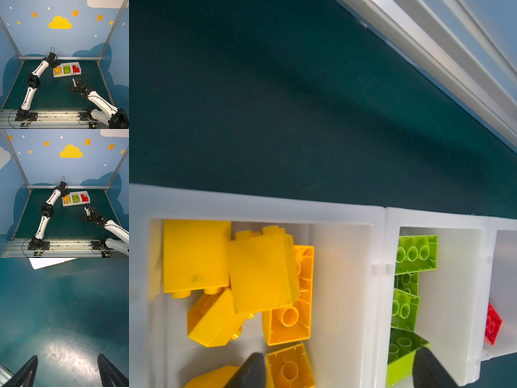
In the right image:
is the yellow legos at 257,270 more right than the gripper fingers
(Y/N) N
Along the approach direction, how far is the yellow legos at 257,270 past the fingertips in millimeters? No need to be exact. about 46 millimeters
